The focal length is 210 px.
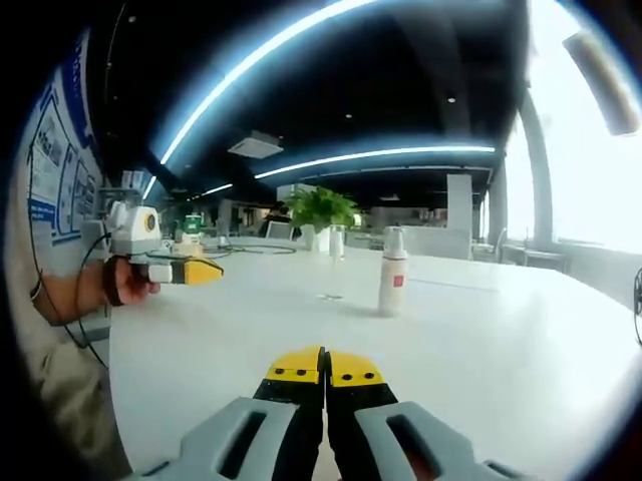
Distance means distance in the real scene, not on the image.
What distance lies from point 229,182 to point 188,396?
5.728 meters

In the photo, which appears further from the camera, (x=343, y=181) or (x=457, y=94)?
(x=343, y=181)

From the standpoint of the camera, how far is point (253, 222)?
4.982 meters

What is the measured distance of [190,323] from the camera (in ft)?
0.661

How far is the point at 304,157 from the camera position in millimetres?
4266

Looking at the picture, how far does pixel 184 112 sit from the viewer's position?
2.263m

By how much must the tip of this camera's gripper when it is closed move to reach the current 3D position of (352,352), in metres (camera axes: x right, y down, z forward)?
(0.010, 0.045, 0.058)

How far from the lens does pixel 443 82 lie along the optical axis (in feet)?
5.436

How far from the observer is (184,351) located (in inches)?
5.75

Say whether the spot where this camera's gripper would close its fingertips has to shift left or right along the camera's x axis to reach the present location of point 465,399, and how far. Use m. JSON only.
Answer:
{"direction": "right", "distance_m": 0.088}

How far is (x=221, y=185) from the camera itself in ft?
15.925

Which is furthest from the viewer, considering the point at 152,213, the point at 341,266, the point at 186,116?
the point at 186,116

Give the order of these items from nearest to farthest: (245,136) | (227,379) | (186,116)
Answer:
(227,379) → (186,116) → (245,136)

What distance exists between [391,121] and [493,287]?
315.5 centimetres

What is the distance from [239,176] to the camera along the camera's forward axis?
4910 millimetres

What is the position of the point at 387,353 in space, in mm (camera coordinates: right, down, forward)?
(56, 103, 183)

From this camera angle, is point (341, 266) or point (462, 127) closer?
point (341, 266)

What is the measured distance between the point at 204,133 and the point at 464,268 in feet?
14.077

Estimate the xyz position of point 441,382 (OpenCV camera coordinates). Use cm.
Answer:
(9.0, 10.9, 12.9)

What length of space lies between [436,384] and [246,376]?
0.151 meters

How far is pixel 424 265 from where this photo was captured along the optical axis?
748 mm

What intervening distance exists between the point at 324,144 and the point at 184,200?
154.79 inches

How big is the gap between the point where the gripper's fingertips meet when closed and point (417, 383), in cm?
7.8

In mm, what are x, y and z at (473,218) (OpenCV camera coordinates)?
(3640, -725, 4477)

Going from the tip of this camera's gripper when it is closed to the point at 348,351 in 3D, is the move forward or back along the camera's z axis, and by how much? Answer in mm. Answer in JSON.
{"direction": "forward", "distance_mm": 60}

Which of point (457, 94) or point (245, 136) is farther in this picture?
point (245, 136)

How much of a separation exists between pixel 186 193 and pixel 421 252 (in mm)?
5737
